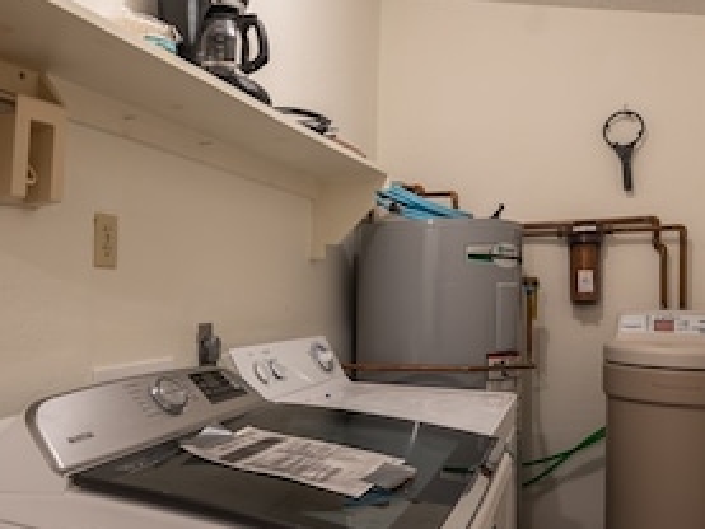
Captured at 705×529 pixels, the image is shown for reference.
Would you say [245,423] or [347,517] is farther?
[245,423]

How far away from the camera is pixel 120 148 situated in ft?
4.65

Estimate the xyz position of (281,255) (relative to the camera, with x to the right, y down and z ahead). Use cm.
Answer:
(-23, -3, 216)

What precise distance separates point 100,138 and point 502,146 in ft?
6.84

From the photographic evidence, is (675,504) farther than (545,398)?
No

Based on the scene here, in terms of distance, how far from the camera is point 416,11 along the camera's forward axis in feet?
10.5

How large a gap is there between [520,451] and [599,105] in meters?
1.44

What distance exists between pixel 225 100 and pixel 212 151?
35 cm

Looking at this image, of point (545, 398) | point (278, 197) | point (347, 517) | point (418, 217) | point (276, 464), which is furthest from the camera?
point (545, 398)

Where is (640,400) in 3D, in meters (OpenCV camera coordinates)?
(0.88, 0.43, 2.37)

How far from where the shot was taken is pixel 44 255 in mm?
1223

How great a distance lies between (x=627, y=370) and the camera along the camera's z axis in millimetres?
2416

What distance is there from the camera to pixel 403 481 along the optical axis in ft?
3.42

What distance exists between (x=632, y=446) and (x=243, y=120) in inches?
65.4

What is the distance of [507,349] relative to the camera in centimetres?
254

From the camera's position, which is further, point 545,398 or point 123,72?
point 545,398

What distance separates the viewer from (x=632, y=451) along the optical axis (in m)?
2.38

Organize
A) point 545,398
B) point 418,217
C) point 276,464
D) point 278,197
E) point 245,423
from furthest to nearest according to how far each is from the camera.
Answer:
point 545,398 > point 418,217 > point 278,197 > point 245,423 > point 276,464

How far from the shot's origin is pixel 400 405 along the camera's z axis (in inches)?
68.0

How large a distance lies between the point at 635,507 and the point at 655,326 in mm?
616

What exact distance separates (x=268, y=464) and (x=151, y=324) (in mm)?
603

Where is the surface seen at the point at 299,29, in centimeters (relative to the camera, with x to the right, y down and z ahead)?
(-19, -76, 231)

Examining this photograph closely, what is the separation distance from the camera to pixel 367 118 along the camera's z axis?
3.03 metres
